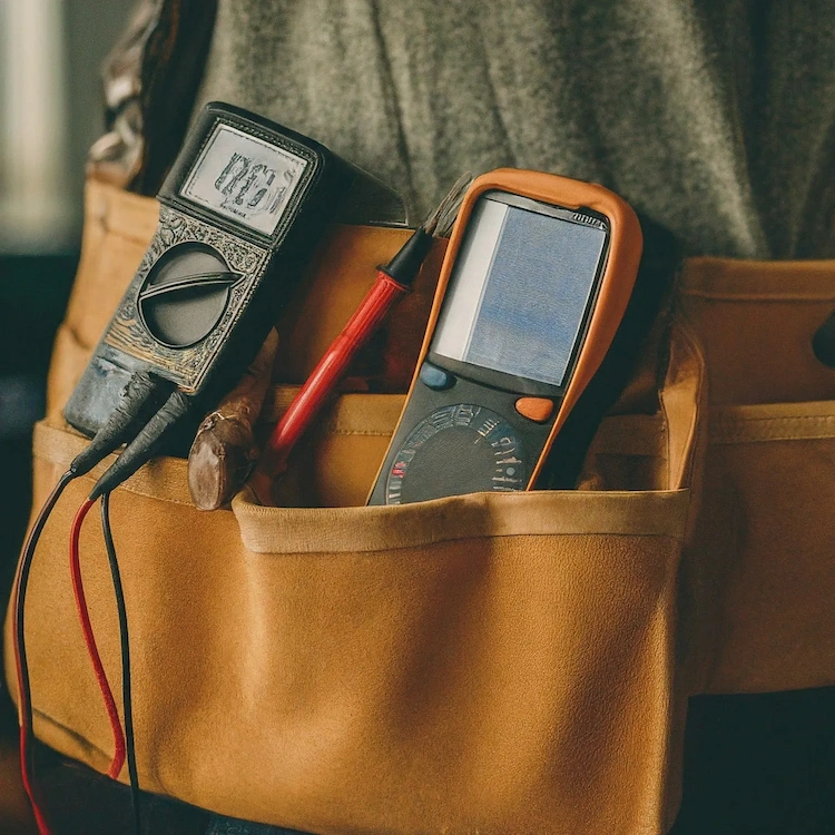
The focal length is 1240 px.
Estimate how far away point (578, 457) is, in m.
0.534
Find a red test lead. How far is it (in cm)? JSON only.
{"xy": [352, 341], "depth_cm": 53.1}
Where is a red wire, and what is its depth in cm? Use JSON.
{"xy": [92, 644], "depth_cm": 53.8}
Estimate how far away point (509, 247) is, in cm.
52.9
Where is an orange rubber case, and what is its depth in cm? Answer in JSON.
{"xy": [608, 282], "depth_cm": 50.9}
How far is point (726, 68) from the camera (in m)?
0.563
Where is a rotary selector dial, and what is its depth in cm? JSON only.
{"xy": [452, 445], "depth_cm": 53.0}
